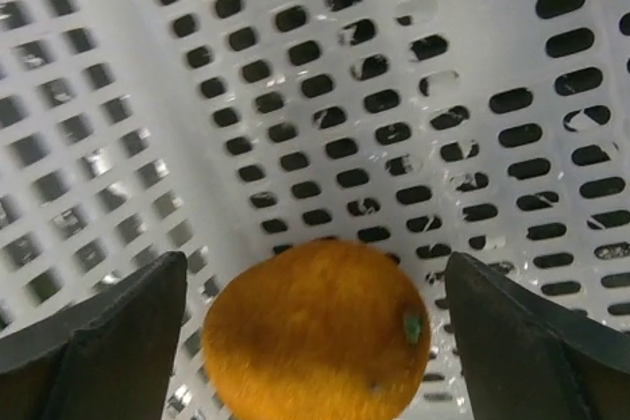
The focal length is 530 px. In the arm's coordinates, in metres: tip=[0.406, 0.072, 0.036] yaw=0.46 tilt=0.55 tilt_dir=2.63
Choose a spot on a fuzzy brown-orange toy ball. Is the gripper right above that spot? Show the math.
Fuzzy brown-orange toy ball: at (317, 334)
Spot straight below the gripper: (314, 266)
Error right in the image ~ 0.010 m
Error up in the image ~ -0.003 m
Image right, in the arm's axes = (cos(yaw), sin(yaw)) = (cos(0.46), sin(0.46)) = (0.896, 0.444)
Image up, in the arm's axes = (-sin(yaw), cos(yaw)) = (-0.444, 0.896)
Move = error right * image right + error up * image up = 0.010 * (0.896, 0.444) + (-0.003) * (-0.444, 0.896) = (0.010, 0.002) m
Goal = tip + move = (0.406, 0.072) + (0.010, 0.002) = (0.416, 0.074) m
Distance to move = sqrt(0.010**2 + 0.002**2) = 0.010 m
Lined up (within 0.02 m)? 0.010 < 0.02, so yes
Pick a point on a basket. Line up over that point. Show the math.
Basket: at (227, 66)
Spot straight below the gripper: (314, 266)
Error right in the image ~ -0.034 m
Error up in the image ~ 0.050 m
Image right, in the arm's axes = (cos(yaw), sin(yaw)) = (cos(0.46), sin(0.46)) = (0.896, 0.444)
Image up, in the arm's axes = (-sin(yaw), cos(yaw)) = (-0.444, 0.896)
Move = error right * image right + error up * image up = -0.034 * (0.896, 0.444) + 0.050 * (-0.444, 0.896) = (-0.053, 0.030) m
Goal = tip + move = (0.406, 0.072) + (-0.053, 0.030) = (0.353, 0.102) m
Distance to move = sqrt((-0.053)**2 + 0.030**2) = 0.061 m
Lined up before moving (within 0.02 m)? 0.061 >= 0.02, so no
